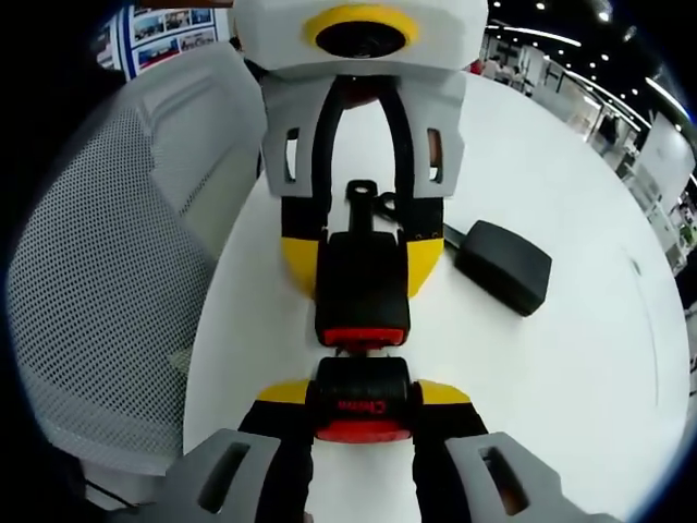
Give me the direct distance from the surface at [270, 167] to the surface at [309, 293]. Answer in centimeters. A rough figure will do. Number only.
9
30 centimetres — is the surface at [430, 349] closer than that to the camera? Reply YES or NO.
YES
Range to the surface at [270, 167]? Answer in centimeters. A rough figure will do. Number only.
10
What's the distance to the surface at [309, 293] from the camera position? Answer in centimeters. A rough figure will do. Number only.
16
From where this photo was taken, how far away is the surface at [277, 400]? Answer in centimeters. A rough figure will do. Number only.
8
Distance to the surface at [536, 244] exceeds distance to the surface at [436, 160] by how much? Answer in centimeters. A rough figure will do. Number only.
8
